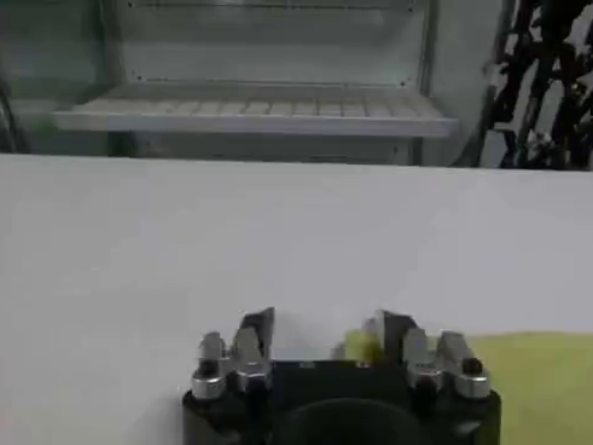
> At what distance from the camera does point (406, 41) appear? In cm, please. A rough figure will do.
Approximately 116cm.
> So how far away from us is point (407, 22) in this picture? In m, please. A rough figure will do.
The camera is 1.13m from point (407, 22).
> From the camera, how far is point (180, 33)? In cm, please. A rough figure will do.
Somewhere near 116cm.
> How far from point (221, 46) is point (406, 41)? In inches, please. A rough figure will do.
21in
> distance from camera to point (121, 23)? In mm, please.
Point (121, 23) sits about 1148mm away.
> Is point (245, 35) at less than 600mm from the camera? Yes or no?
no
